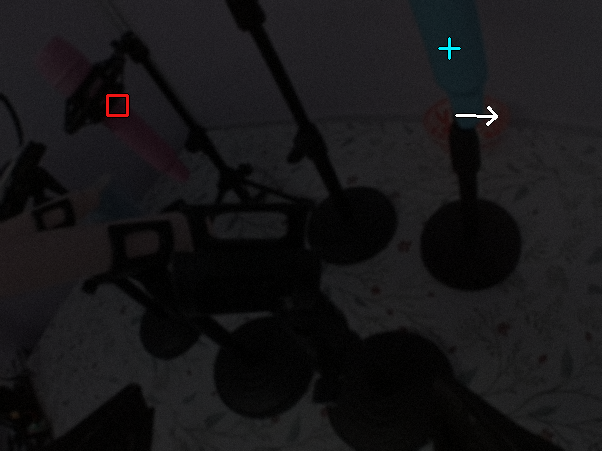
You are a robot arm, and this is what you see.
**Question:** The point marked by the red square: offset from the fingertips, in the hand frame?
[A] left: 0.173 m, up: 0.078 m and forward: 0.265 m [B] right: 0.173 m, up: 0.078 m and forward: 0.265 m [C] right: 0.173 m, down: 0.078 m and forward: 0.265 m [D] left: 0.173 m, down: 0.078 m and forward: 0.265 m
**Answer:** A

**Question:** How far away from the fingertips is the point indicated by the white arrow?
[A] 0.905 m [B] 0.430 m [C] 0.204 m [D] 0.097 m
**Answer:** B

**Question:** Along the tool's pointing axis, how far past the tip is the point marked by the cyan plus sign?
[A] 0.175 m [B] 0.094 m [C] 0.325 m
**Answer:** B

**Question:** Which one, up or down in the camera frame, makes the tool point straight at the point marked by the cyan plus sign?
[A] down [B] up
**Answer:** B

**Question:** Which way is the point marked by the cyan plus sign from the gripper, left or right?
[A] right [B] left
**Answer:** A

